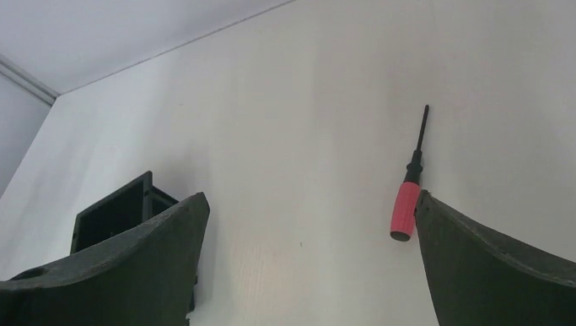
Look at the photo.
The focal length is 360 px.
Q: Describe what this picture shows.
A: A red-and-black screwdriver and a black open-topped container sit on a pale surface, with dark gripper fingers at the lower edges.
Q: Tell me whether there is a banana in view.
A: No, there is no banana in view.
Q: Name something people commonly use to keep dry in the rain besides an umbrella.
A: A raincoat.
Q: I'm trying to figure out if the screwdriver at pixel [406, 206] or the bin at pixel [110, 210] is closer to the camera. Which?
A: the screwdriver
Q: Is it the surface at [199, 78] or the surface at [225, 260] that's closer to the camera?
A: the surface at [225, 260]
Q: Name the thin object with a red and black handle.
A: It is a screwdriver.
